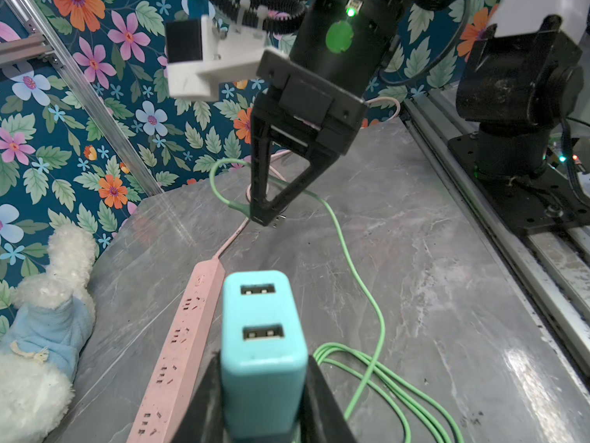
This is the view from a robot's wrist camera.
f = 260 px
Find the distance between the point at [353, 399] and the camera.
approximately 238mm
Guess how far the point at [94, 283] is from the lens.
approximately 509mm
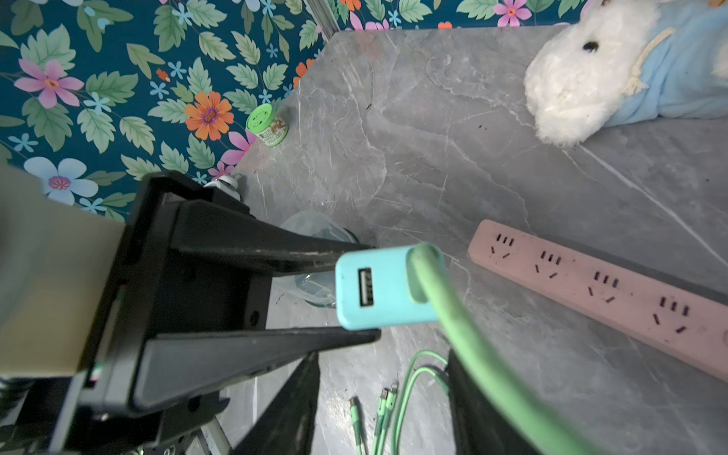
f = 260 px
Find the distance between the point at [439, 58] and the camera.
approximately 464mm
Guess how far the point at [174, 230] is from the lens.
approximately 99mm
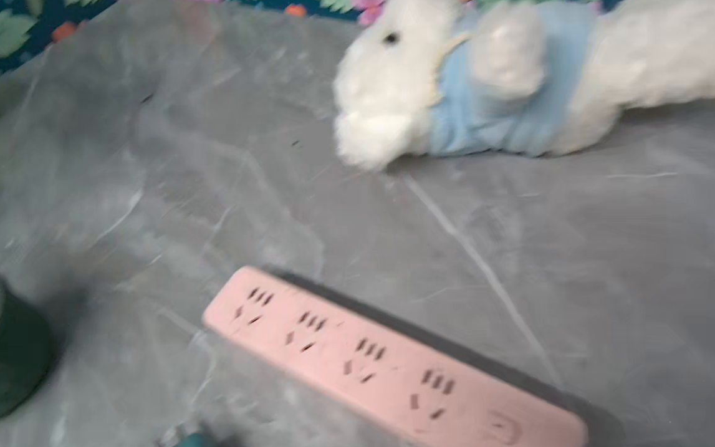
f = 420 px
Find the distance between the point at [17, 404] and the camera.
approximately 285mm
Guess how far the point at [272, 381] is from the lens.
approximately 267mm
